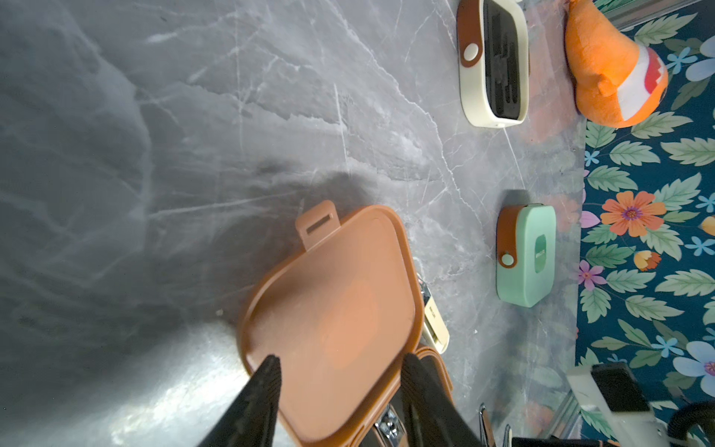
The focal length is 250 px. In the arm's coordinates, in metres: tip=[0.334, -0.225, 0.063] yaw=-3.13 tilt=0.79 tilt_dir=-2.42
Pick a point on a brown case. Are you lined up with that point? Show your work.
Brown case: at (337, 309)
Where the gripper would land if it went straight down: (306, 337)
Offset right in the image ~ 0.018 m
Offset up in the image ~ 0.009 m
Image right, in the arm's axes = (cos(yaw), sin(yaw)) = (cos(-3.13), sin(-3.13)) = (-1.000, -0.012)
Image up, in the arm's axes = (-sin(yaw), cos(yaw)) = (0.012, -1.000)
Move = offset right * image right + offset up * image up = 0.018 * (-1.000, -0.012) + 0.009 * (0.012, -1.000) = (-0.018, -0.009) m
Target = tip + move = (0.334, -0.225) + (-0.018, -0.009) = (0.316, -0.234) m
Length of the move = sqrt((-0.018)**2 + (-0.009)**2) = 0.02012 m
Lined up (within 0.02 m)? 0.02012 >= 0.02, so no
